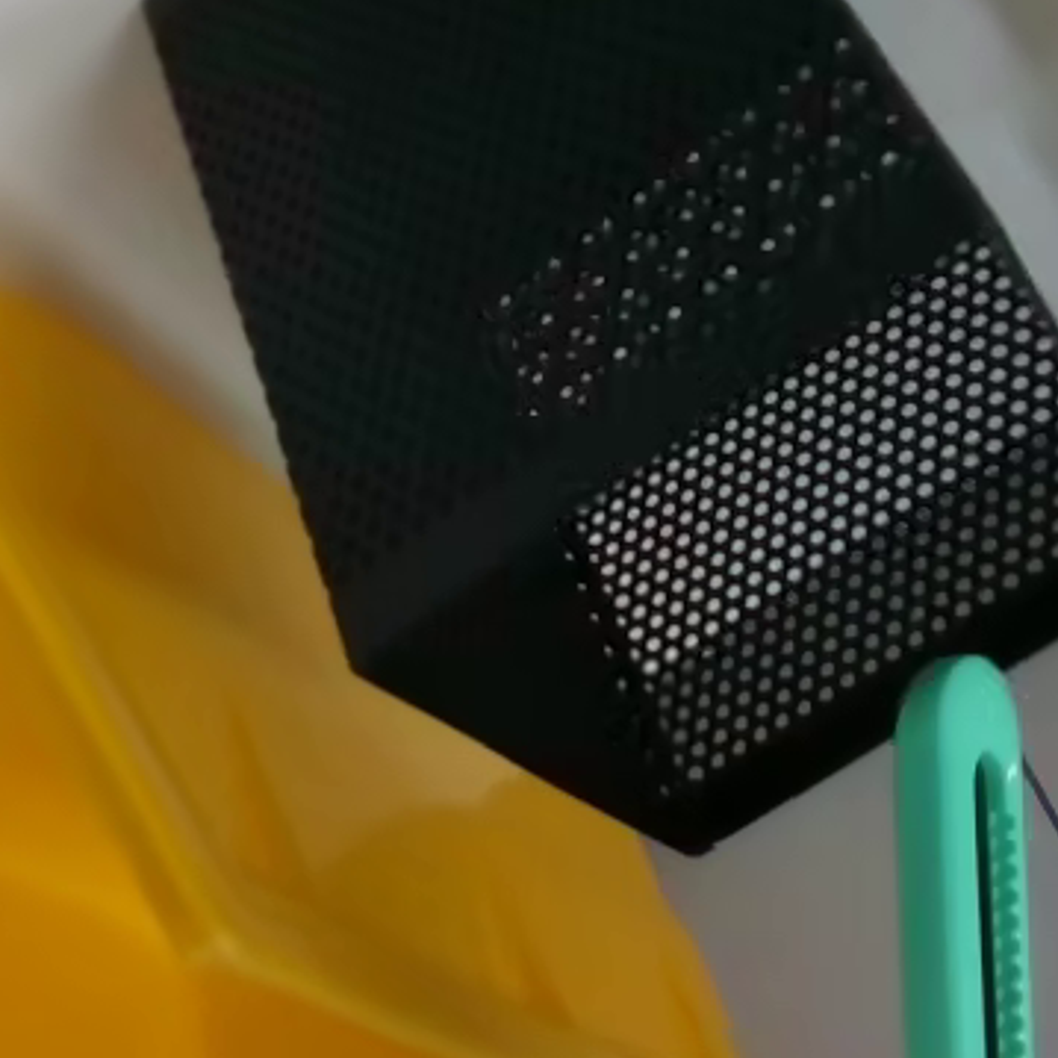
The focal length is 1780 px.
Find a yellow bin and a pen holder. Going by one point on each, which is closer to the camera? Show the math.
Yellow bin: pixel (10, 988), depth ≈ 34.7 cm
Pen holder: pixel (658, 369), depth ≈ 15.9 cm
Compare the depths: 15.9 < 34.7
Answer: pen holder
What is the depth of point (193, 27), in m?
0.220
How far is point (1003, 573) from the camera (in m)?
0.210
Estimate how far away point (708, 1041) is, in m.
0.308
